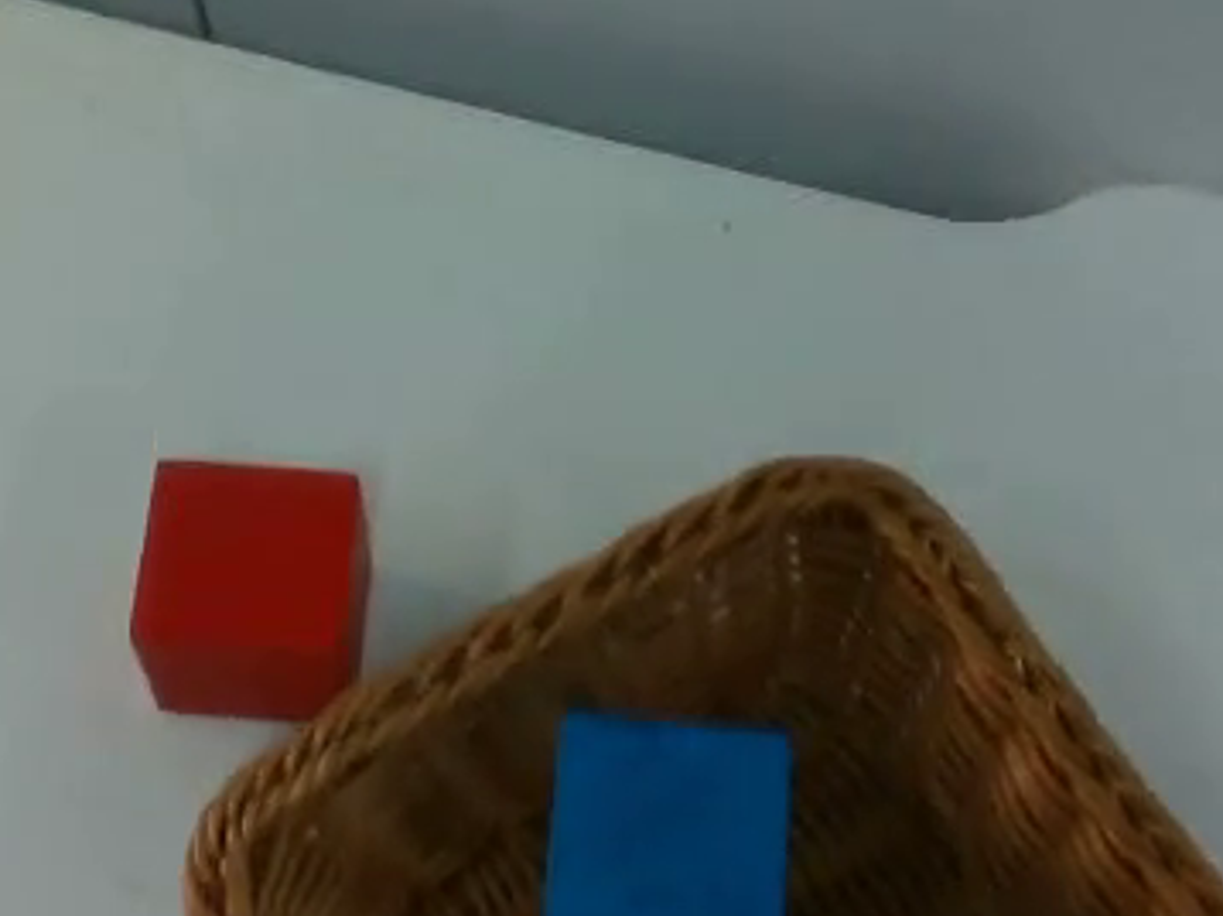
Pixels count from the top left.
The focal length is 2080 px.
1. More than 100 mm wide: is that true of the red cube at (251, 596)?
no
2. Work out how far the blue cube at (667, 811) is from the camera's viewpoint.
434 mm
